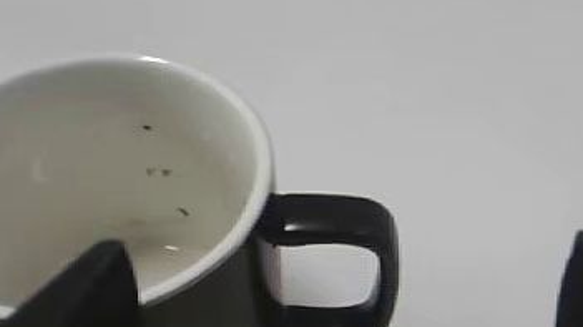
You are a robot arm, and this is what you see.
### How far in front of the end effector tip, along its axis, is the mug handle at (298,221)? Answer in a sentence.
In the gripper's forward direction, the gap from the tips to the mug handle at (298,221) measures 62 millimetres.

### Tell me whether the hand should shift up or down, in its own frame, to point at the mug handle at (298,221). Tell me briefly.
Move down.

